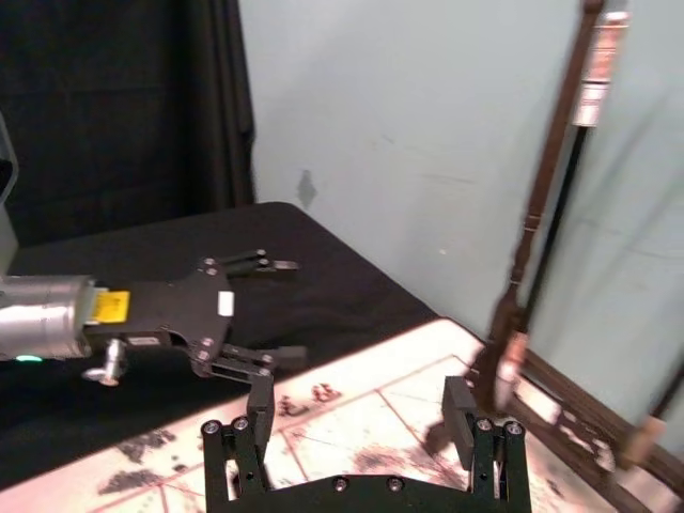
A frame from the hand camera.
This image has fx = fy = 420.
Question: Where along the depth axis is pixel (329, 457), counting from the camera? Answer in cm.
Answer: about 33.6 centimeters

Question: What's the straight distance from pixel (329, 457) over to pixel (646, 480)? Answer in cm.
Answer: about 21.1 centimeters

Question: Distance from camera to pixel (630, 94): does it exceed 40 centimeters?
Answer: nope

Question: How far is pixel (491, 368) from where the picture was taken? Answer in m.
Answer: about 0.310 meters

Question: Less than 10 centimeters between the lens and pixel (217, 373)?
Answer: nope

